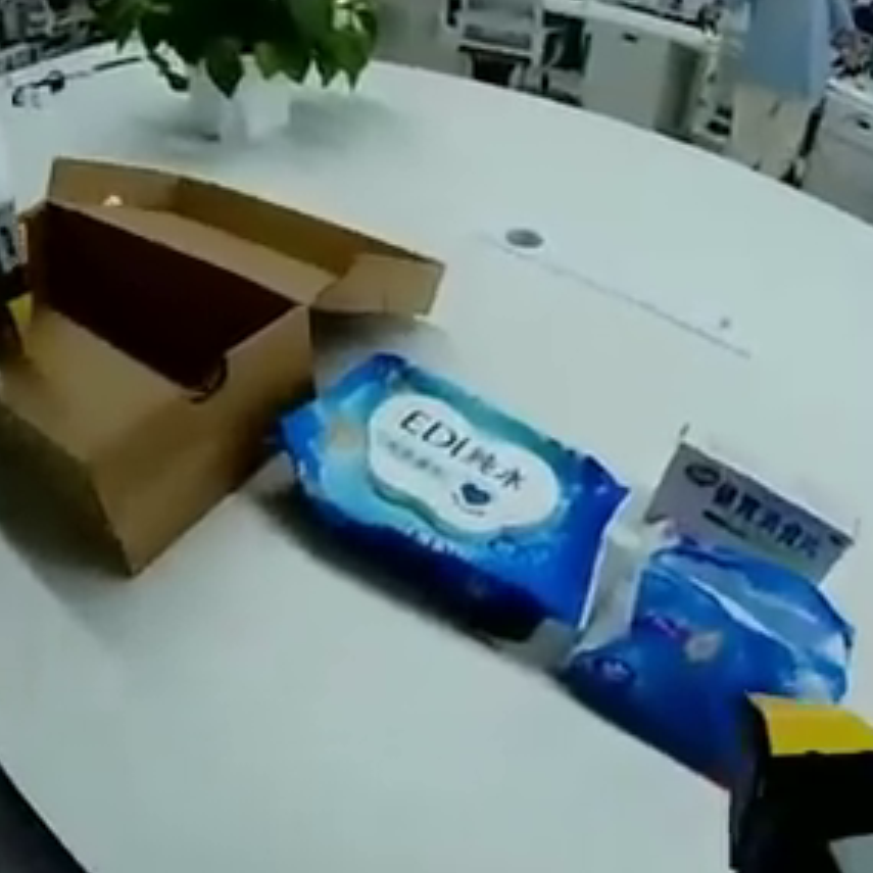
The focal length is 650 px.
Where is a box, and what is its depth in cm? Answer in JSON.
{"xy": [182, 289], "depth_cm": 41.3}
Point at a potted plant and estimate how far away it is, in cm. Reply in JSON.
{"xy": [237, 26], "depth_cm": 66.9}
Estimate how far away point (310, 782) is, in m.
0.251
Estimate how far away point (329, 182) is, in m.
0.702
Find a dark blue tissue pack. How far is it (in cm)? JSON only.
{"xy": [473, 503], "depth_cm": 31.6}
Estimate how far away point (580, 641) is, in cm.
27.5
